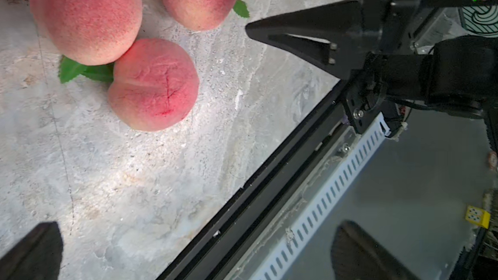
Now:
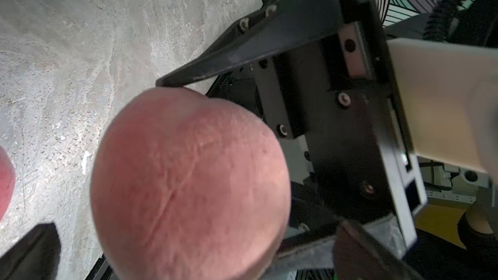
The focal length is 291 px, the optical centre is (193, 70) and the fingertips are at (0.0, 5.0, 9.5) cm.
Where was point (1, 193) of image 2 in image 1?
[194, 89]
